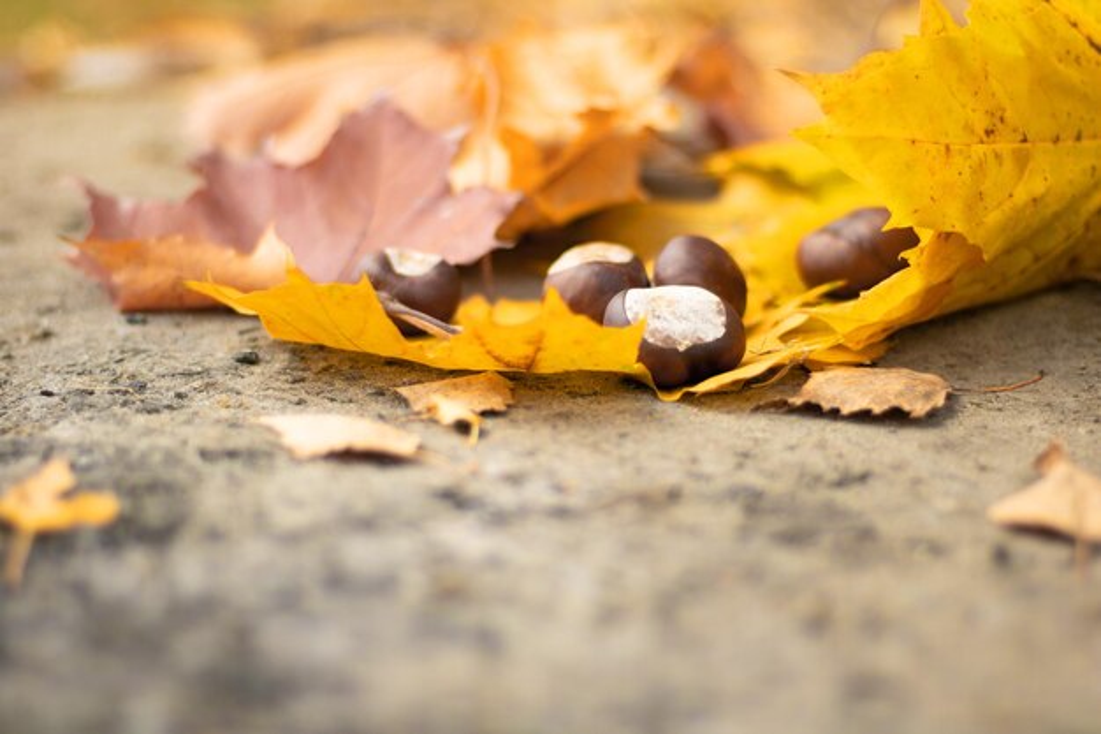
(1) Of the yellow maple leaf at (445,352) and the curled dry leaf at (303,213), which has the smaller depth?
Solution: the yellow maple leaf
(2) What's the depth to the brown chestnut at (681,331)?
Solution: 0.381 m
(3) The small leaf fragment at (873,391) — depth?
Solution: 0.367 m
